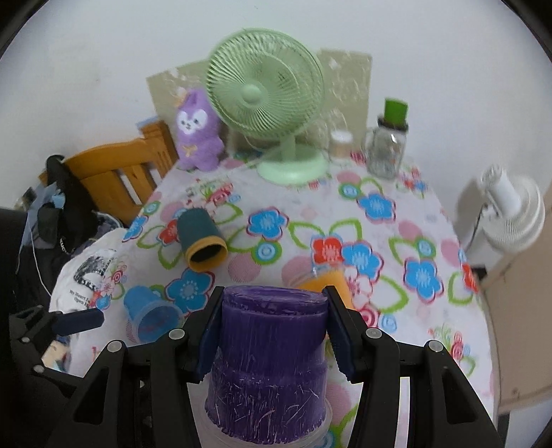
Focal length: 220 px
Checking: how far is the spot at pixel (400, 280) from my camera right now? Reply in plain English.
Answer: The distance from the camera to the spot at pixel (400, 280) comes out to 0.291 m.
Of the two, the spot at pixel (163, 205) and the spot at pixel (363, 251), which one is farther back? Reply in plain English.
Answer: Of the spot at pixel (163, 205) and the spot at pixel (363, 251), the more distant from the viewpoint is the spot at pixel (163, 205).
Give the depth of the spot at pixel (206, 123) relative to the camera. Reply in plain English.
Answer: From the viewpoint of this photo, the spot at pixel (206, 123) is 0.478 m away.
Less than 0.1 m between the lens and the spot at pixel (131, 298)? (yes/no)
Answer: No.
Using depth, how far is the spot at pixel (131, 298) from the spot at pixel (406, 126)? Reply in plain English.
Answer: The straight-line distance between the spot at pixel (131, 298) and the spot at pixel (406, 126) is 0.595 m.
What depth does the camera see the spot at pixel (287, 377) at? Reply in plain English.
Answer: Looking through the camera, the spot at pixel (287, 377) is about 0.070 m away.
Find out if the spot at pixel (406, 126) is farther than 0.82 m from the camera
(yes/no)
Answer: No.
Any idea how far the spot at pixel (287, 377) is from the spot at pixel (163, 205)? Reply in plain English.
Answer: The segment joining the spot at pixel (287, 377) and the spot at pixel (163, 205) has a length of 0.492 m.
